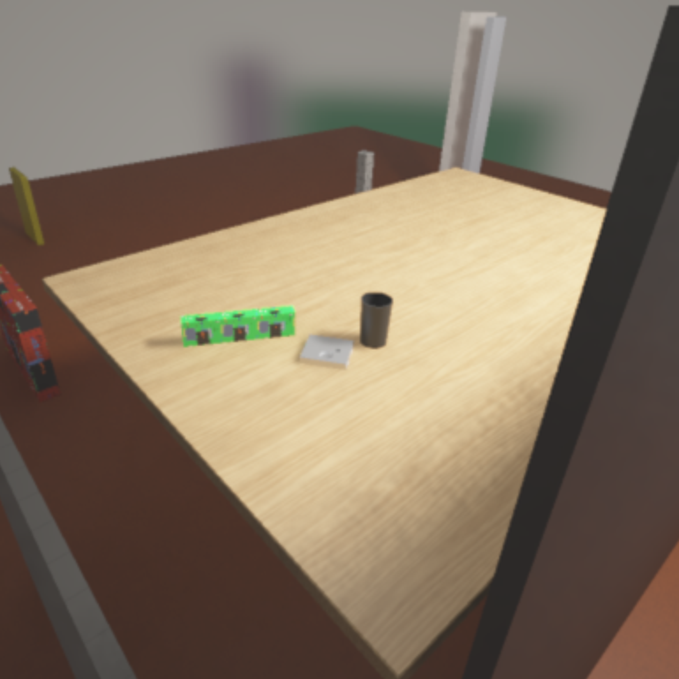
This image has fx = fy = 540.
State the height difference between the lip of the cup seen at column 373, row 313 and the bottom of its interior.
About 9 centimetres
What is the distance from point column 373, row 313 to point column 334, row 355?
About 10 centimetres
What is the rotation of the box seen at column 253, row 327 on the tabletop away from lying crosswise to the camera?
About 15 degrees
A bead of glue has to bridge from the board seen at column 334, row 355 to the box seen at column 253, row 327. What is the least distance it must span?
About 3 centimetres
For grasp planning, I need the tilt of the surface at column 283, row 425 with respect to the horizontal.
About 0 degrees
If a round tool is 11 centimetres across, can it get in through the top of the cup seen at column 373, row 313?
Nope
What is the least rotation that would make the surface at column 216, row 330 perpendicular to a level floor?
About 0 degrees
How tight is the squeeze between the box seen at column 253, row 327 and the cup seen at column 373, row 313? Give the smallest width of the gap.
About 12 centimetres
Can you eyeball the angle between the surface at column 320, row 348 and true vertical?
About 87 degrees
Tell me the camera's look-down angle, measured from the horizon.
About 34 degrees
